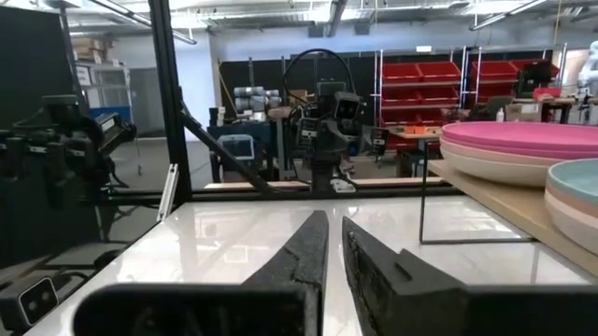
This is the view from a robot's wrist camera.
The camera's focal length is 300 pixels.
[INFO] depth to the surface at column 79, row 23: 389.4 centimeters
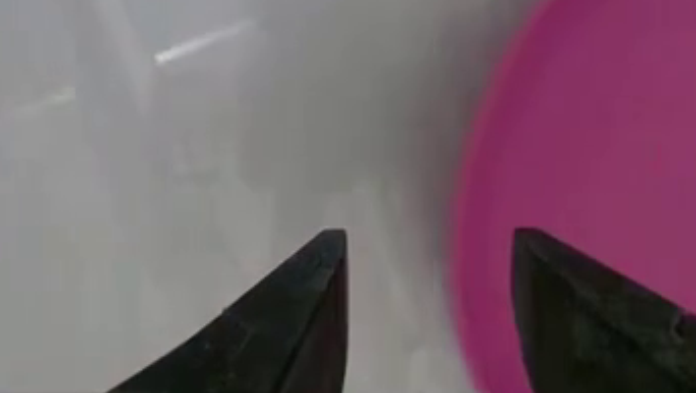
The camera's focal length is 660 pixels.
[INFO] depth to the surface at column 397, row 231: 19.7 centimeters
